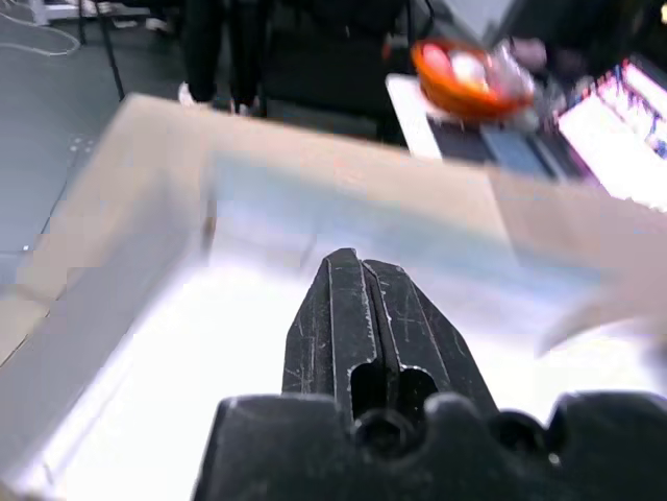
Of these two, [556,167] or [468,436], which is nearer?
[468,436]

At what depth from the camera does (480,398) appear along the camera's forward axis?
0.208ft

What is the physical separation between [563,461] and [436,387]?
1.8 cm

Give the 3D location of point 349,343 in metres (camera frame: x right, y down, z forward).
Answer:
(0.003, 0.014, 0.063)

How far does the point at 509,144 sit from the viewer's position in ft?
2.711

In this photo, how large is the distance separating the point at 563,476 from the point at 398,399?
2.3 centimetres

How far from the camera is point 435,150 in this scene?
2.567 ft

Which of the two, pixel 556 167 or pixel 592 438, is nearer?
pixel 592 438

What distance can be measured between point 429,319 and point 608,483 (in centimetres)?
3.2

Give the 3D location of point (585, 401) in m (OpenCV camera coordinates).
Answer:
(0.039, 0.023, 0.061)

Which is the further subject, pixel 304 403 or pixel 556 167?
pixel 556 167

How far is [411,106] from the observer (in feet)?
2.845

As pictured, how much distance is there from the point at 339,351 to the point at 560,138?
879 mm

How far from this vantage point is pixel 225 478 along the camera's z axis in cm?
4.9

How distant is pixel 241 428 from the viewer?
0.177ft

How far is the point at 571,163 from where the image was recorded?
755 mm

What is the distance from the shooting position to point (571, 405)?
61 mm

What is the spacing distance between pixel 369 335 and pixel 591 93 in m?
0.900

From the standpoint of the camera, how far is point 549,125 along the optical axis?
0.803 metres

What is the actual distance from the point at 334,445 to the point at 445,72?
3.005 feet

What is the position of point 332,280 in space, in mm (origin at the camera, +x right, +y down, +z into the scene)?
(1, 6, 77)
